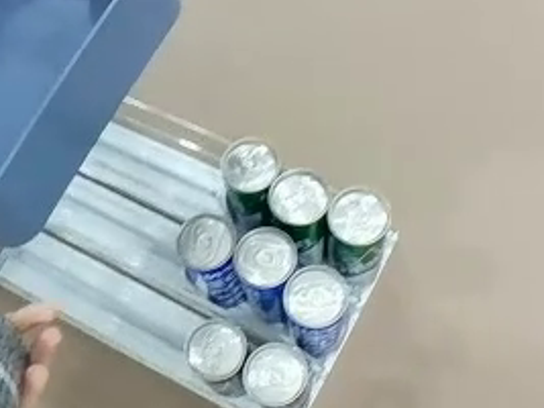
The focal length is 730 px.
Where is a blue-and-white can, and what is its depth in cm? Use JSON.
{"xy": [314, 292], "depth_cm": 57.9}
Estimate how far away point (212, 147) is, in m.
0.789
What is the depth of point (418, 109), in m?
0.756
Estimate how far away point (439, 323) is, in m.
0.690
